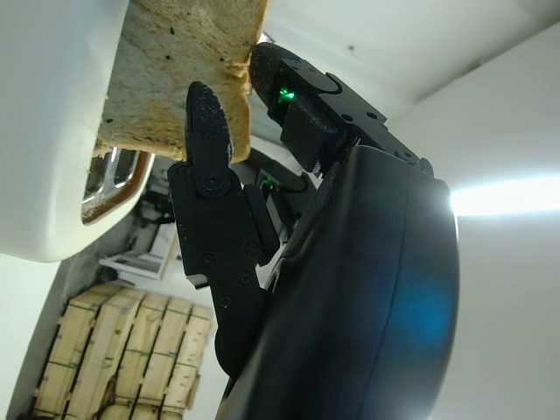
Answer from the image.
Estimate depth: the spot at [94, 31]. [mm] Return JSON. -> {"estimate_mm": 79}
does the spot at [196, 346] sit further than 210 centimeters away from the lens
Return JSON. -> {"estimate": true}
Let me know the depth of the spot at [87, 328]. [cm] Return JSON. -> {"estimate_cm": 243.2}
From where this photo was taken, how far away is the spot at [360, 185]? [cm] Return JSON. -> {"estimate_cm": 6.5}
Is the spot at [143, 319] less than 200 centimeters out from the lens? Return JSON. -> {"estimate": false}
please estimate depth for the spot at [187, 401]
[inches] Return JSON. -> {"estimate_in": 110.8}
